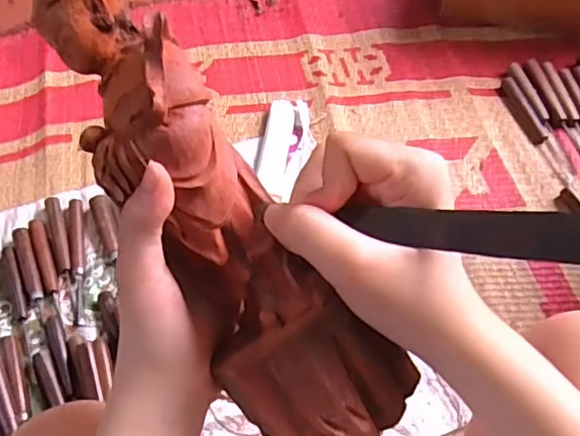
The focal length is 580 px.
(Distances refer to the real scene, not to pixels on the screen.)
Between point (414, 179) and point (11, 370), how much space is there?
0.58 m

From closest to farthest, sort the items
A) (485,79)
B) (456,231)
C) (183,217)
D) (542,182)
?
1. (456,231)
2. (183,217)
3. (542,182)
4. (485,79)

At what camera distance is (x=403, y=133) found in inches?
34.07

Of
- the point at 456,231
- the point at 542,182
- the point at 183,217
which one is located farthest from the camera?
the point at 542,182

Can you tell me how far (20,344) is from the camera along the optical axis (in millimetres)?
678

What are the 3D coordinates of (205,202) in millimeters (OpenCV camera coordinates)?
(-38, -7, 255)

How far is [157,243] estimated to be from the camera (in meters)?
0.25

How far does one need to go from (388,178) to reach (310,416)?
109 mm

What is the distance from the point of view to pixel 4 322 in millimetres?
696

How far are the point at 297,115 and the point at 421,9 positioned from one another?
0.32 metres

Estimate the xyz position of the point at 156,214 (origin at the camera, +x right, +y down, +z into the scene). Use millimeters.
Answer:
(-57, -2, 243)

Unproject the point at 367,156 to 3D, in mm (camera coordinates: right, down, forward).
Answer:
(31, -25, 238)

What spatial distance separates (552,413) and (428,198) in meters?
0.10

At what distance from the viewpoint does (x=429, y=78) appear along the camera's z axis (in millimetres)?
933

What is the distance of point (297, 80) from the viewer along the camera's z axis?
929 millimetres

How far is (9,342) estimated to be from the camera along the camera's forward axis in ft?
2.21

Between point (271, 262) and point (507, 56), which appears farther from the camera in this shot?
point (507, 56)

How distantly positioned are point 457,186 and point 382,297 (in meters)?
0.62

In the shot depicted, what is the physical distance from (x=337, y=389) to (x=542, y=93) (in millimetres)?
771

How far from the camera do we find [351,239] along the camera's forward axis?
235mm

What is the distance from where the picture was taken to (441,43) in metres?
0.96

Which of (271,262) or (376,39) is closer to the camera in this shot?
(271,262)
